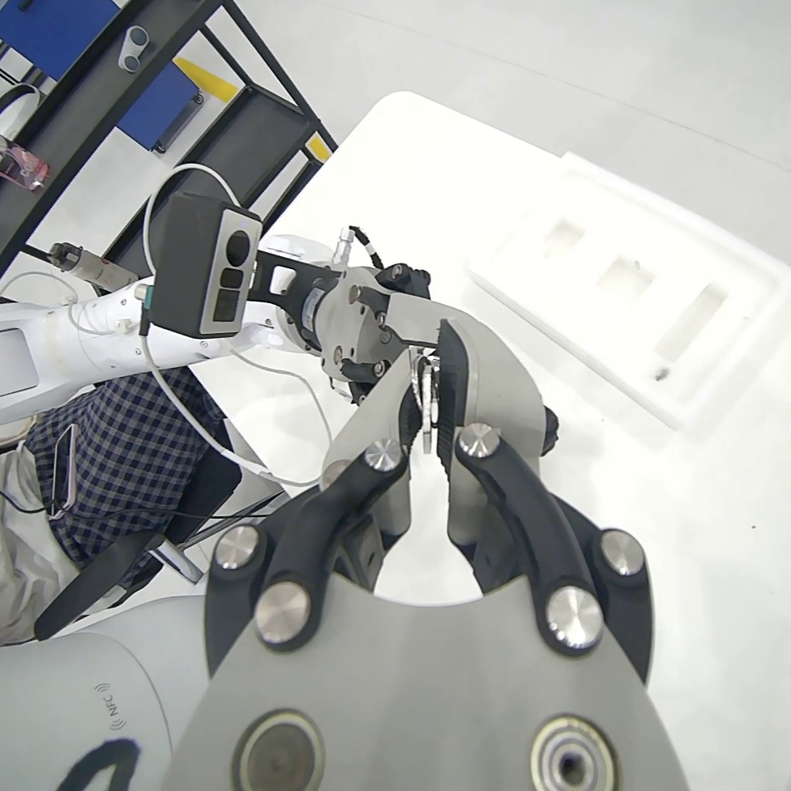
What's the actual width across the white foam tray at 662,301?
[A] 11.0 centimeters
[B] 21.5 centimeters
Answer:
[B] 21.5 centimeters
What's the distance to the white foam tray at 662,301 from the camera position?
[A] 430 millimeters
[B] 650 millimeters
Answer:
[A] 430 millimeters
